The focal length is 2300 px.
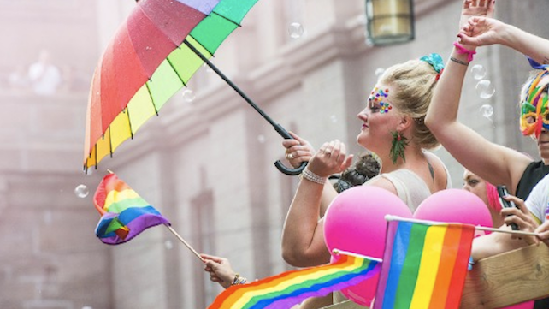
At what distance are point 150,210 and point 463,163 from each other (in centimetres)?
190

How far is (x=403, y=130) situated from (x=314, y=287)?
5.73 ft

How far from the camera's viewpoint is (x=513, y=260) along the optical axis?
5140 millimetres

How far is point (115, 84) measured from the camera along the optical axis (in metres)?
7.91

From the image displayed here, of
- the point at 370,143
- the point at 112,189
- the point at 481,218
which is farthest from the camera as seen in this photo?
the point at 112,189

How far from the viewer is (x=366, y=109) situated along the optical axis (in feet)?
23.3

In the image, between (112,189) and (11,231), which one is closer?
(112,189)

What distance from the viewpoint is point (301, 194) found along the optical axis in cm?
671

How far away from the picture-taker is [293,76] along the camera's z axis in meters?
26.8

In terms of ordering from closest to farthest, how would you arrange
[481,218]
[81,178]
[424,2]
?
[481,218] < [424,2] < [81,178]

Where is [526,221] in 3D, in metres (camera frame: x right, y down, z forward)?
(0.56, 0.15, 5.10)

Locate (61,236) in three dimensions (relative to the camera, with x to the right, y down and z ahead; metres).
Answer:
(-3.47, 1.33, 37.39)

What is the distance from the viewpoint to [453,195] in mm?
5963

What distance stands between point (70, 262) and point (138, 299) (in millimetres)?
2211

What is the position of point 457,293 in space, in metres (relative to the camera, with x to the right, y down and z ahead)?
(0.41, 0.31, 5.13)

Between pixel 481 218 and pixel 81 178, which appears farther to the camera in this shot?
pixel 81 178

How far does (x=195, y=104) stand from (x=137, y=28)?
903 inches

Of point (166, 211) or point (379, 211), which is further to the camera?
point (166, 211)

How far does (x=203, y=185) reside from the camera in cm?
3137

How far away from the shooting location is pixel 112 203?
8247 mm

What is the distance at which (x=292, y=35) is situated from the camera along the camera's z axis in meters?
12.7

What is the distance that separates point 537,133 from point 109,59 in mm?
2530

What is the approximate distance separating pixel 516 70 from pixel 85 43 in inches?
902
